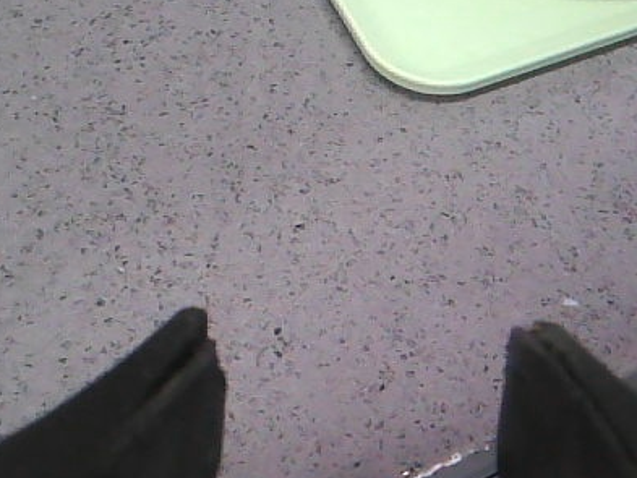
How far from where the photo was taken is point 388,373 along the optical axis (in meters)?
0.266

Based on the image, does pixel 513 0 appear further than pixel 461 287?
Yes

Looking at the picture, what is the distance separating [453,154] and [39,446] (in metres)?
0.247

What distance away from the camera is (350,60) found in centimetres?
33.2

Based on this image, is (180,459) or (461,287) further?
(461,287)

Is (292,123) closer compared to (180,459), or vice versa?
(180,459)

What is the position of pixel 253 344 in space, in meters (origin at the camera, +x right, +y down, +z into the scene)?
(-0.021, 0.035, 0.270)

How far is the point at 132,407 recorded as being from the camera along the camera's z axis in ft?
0.294

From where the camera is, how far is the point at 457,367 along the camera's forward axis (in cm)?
26.7

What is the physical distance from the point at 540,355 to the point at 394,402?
162mm

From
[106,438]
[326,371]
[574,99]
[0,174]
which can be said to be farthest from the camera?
[574,99]

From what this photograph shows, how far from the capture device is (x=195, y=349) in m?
0.106

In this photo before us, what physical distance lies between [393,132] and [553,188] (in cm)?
6.7

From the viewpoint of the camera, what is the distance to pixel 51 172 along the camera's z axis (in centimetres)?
30.2

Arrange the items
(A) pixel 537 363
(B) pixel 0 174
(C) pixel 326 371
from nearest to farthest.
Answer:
(A) pixel 537 363 → (C) pixel 326 371 → (B) pixel 0 174

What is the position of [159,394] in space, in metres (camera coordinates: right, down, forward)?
(-0.018, 0.018, 0.094)

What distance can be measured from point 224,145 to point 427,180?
80 millimetres

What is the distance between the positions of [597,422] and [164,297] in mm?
208

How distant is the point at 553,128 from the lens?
1.038 ft

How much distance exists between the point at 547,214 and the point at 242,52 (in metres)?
0.142

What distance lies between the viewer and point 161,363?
9.9 centimetres

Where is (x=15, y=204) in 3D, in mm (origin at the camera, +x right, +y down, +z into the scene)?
(-108, -13, 295)

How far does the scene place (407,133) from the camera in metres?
0.314
